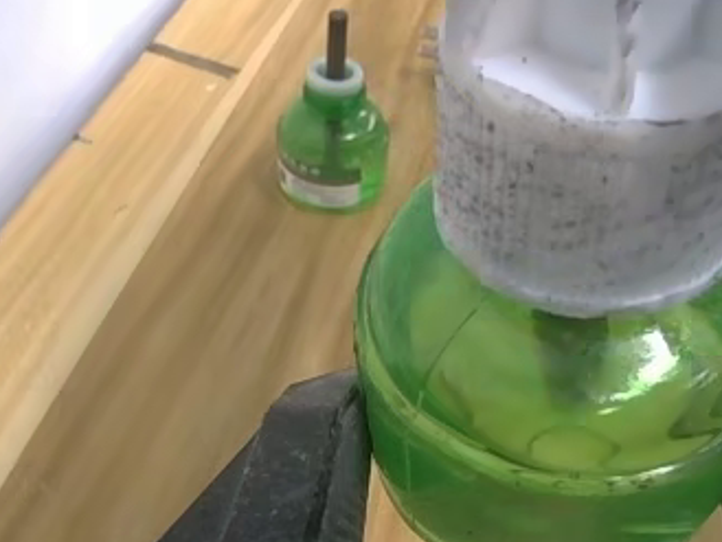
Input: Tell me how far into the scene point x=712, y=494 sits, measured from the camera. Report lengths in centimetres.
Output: 8.0
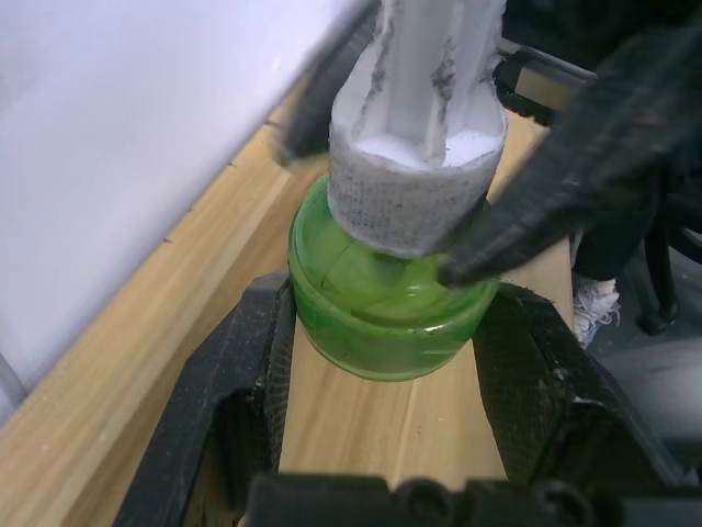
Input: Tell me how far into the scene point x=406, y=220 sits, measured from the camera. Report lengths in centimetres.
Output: 6.2
